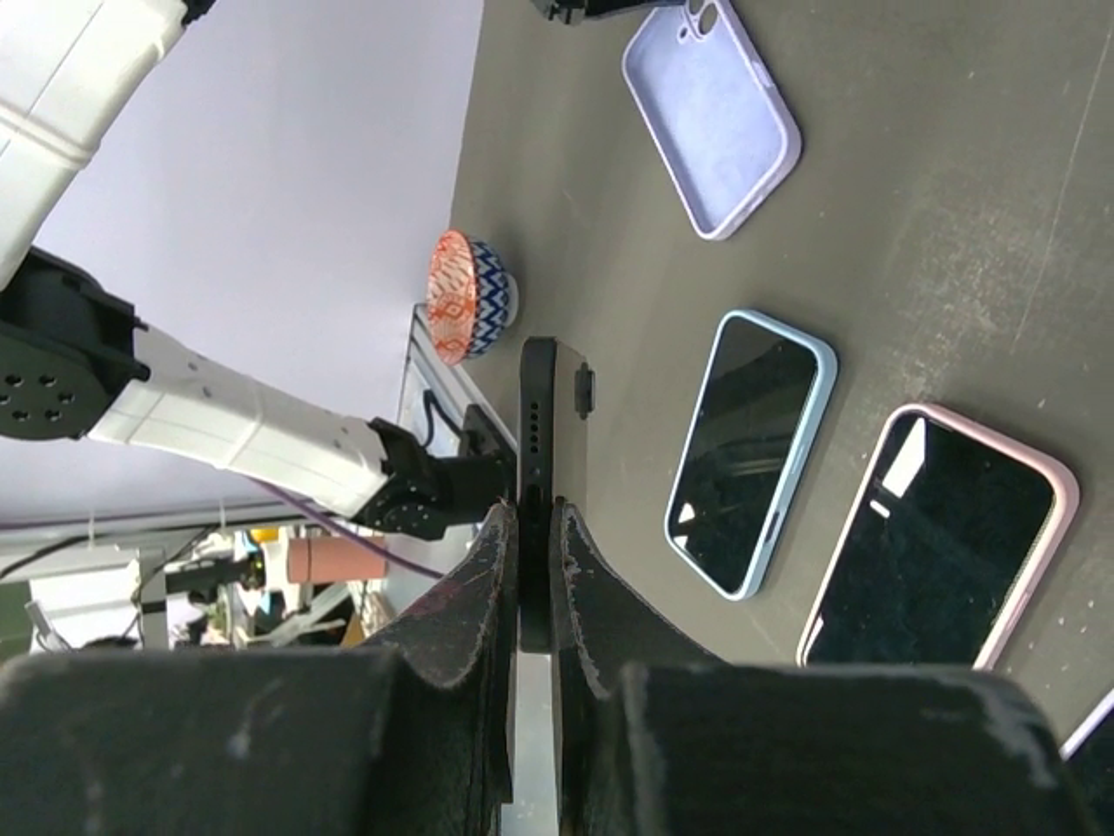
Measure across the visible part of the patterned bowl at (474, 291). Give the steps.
True size ≈ 9.9 cm
Edge pixels: (472, 237), (472, 357)
Size in the image = 357 - 237 = 120 px
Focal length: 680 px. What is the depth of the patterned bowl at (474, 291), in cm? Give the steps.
Distance = focal length × true size / size in the image = 680 × 9.9 / 120 = 56.1 cm
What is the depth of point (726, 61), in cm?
37.2
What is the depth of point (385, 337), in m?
0.84
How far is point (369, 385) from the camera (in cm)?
87.3
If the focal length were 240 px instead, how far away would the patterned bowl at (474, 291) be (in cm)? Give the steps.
Distance = focal length × true size / size in the image = 240 × 9.9 / 120 = 19.8 cm
